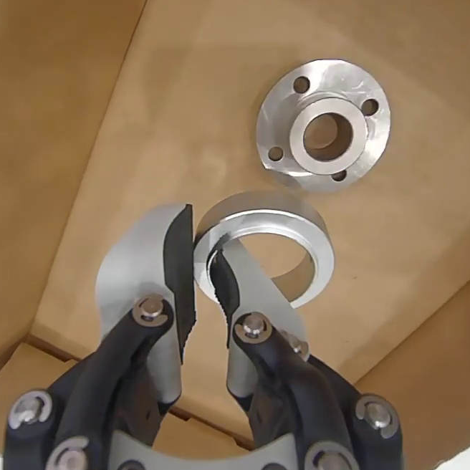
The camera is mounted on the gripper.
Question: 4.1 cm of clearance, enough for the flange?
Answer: nope

